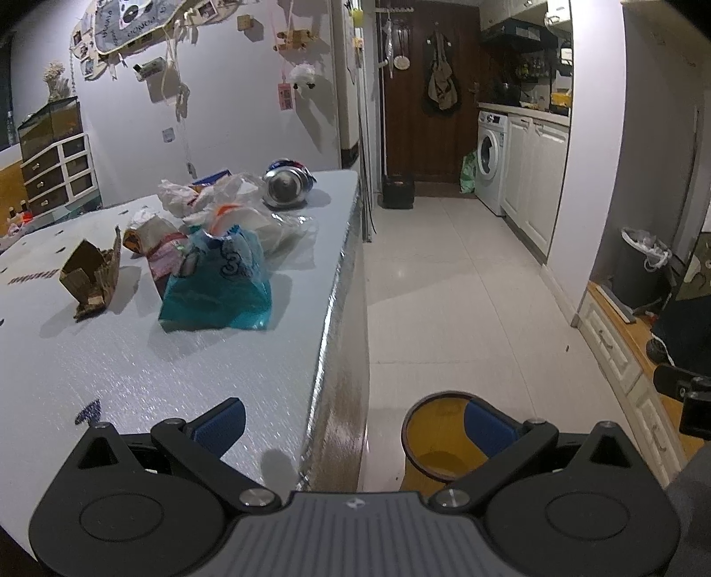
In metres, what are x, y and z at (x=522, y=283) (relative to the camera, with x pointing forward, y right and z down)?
(1.635, 0.907, -0.222)

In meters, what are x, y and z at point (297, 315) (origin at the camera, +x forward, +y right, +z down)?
(0.246, -0.043, -0.007)

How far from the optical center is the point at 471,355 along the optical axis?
1.256m

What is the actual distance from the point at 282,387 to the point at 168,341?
112mm

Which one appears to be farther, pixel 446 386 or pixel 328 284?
pixel 446 386

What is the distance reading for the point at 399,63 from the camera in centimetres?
229.9

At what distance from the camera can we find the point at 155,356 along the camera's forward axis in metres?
0.216

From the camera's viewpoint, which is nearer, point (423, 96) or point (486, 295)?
point (486, 295)

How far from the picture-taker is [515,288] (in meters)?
1.601

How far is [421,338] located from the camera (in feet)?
4.429

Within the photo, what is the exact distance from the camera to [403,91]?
8.106 ft

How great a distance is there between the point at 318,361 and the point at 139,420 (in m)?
0.124

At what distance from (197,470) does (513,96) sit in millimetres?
3153

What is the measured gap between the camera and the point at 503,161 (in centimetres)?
208.9

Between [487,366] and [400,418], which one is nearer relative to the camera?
[400,418]

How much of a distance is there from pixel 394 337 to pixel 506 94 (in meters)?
2.402

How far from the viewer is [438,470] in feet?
2.875

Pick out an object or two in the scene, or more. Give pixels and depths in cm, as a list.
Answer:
- white table (133, 364): 21.1 cm
- wrapped snack (151, 235): 36.9 cm
- yellow bin (440, 444): 90.0 cm
- blue plastic bag (218, 284): 23.7 cm
- tiled floor (445, 289): 161.8 cm
- dented can (287, 187): 41.8 cm
